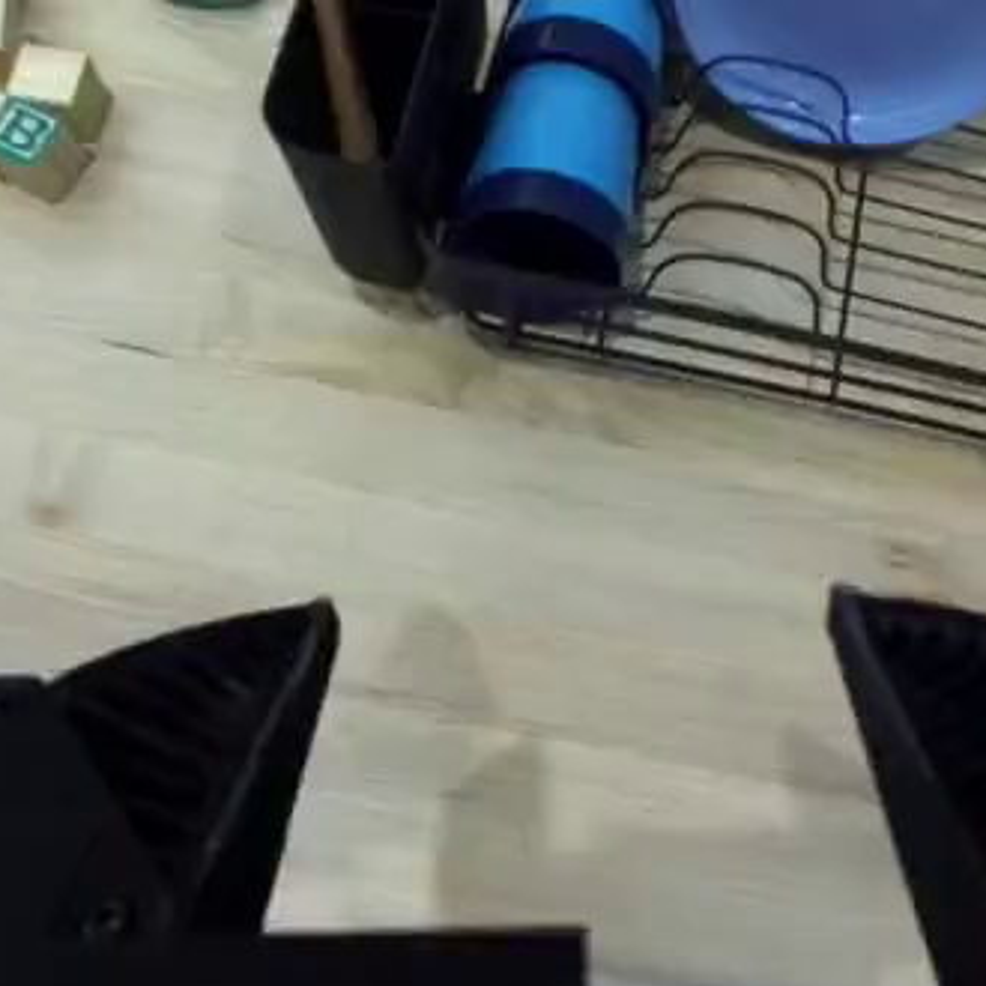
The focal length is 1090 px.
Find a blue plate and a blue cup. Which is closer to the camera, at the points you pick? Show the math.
Blue plate: at (850, 73), depth ≈ 51.9 cm
Blue cup: at (545, 210), depth ≈ 42.7 cm
Depths: 42.7 < 51.9
Answer: blue cup
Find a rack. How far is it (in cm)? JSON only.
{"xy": [984, 285], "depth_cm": 53.7}
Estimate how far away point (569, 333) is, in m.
0.52
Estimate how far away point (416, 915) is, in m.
0.44
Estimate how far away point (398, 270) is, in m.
0.47
